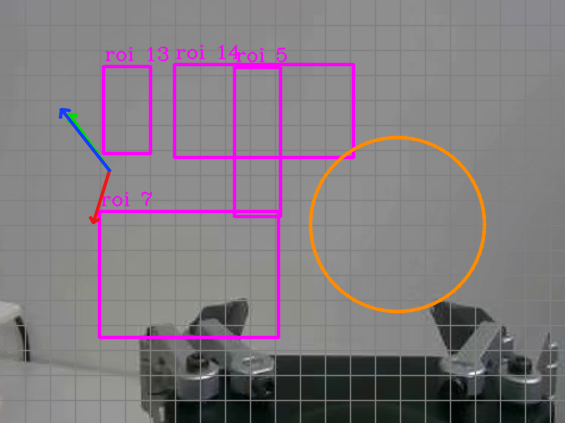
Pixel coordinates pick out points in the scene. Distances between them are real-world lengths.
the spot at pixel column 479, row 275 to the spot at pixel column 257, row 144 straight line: 29.5 centimeters
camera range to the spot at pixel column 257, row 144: 56.6 centimeters
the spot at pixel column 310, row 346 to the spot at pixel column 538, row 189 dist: 32.1 centimeters
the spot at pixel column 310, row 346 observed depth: 59.1 centimeters
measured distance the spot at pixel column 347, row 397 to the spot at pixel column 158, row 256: 49.5 centimeters
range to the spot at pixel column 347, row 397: 14.6 centimeters
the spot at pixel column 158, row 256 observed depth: 61.1 centimeters
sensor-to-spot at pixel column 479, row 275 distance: 54.3 centimeters
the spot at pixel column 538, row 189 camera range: 51.6 centimeters
